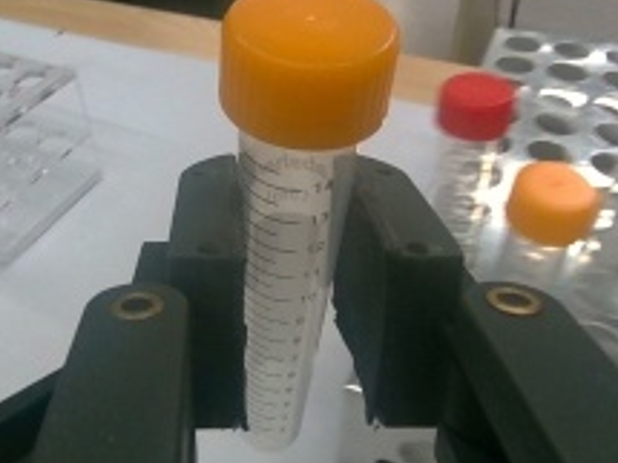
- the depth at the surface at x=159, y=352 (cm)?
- 6.3 cm
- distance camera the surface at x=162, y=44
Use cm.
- 52.2 cm
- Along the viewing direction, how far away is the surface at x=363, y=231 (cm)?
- 8.5 cm
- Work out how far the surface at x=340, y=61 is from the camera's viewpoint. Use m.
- 0.060 m
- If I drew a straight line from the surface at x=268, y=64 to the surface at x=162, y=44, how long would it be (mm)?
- 499 mm
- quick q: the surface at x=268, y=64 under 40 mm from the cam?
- no
